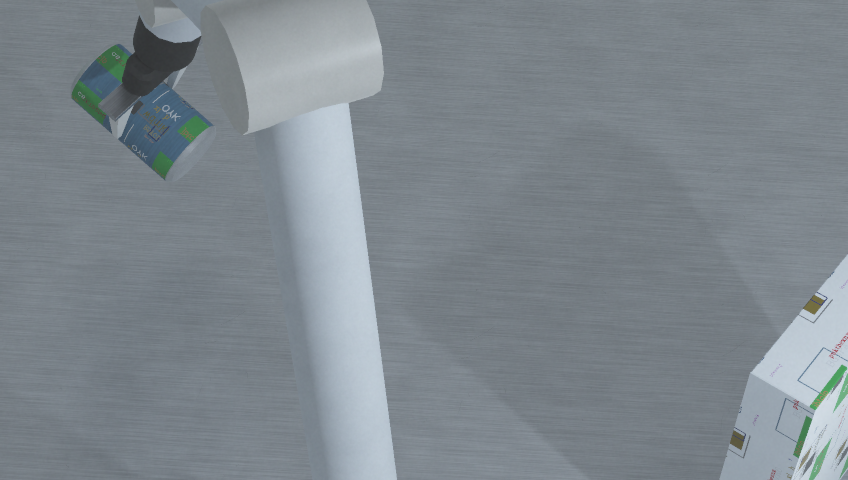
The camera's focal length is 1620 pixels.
**Is the separation between the can at <150, 119> and the camera under 300 centimetres?**
yep

**Which is farther out, the spot at <147, 213> or the spot at <242, 58>?**
the spot at <147, 213>

**I'd like the distance from the camera to the spot at <780, 427>. Spell it out.**
one hundred sixteen centimetres

**What's the 3D distance the spot at <343, 284> to the can at <150, 119>? Spell it out.**
forty-seven centimetres

**How far is the spot at <343, 284> from me, looking through this camera? Spell it out.**
one hundred two centimetres

**Range to the spot at <366, 288>? Spell it out.**
one hundred four centimetres

**What's the z-distance of the spot at <342, 436> from the camera? Spell it out.**
one hundred nine centimetres

**what depth is the spot at <297, 157> at
Spell it out.**
ninety-six centimetres

